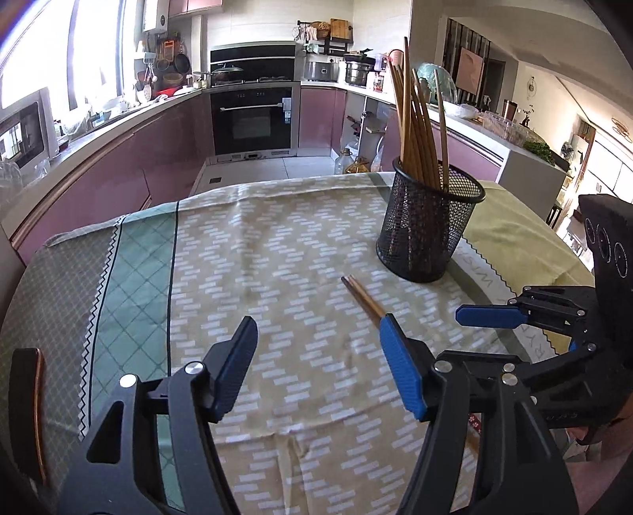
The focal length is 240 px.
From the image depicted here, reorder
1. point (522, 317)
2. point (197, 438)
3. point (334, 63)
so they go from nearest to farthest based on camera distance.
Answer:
point (197, 438) < point (522, 317) < point (334, 63)

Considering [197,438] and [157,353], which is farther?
[157,353]

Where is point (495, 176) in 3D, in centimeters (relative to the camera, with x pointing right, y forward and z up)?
(57.5, 60.4, 25.9)

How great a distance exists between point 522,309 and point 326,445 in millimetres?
169

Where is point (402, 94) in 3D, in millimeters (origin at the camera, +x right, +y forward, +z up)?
(83, 191, 159)

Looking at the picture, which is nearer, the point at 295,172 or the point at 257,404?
the point at 257,404

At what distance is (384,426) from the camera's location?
12.7 cm

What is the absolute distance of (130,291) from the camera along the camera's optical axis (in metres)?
0.18

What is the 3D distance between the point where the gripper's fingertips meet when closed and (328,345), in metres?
0.05

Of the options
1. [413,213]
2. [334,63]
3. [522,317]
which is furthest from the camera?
[334,63]

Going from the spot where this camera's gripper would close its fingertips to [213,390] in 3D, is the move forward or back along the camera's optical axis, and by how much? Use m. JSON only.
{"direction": "back", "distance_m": 0.064}

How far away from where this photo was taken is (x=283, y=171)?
6.716 feet

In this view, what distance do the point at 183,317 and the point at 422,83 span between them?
1.50 meters

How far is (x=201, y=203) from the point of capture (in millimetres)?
271

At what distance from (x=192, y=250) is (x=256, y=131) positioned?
2.22 m

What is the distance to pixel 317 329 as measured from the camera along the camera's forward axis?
0.593 feet

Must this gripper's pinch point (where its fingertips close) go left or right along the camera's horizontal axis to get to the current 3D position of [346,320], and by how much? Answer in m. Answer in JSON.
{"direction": "right", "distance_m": 0.023}

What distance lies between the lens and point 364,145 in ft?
5.42

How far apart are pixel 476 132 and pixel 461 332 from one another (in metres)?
0.79

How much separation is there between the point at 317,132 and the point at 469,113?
165.4cm

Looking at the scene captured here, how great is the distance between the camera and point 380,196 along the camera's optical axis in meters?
0.33

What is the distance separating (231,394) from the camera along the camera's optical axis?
0.07 metres

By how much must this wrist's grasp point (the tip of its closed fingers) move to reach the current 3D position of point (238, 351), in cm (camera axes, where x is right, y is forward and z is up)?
(-3.2, -4.0, -0.4)

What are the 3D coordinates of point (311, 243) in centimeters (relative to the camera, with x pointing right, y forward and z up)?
(-0.7, 25.2, 1.3)

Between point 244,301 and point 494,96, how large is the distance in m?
4.73

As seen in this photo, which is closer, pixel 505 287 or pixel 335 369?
pixel 335 369

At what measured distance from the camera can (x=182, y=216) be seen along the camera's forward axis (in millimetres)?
256
